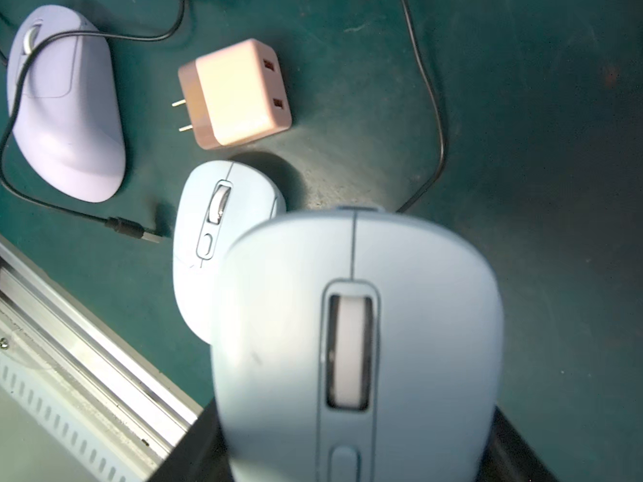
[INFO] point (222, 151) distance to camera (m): 0.194
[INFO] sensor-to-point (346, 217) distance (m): 0.066
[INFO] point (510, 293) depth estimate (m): 0.159
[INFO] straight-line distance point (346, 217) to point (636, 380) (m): 0.178
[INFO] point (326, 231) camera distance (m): 0.066
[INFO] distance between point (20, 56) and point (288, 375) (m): 0.243
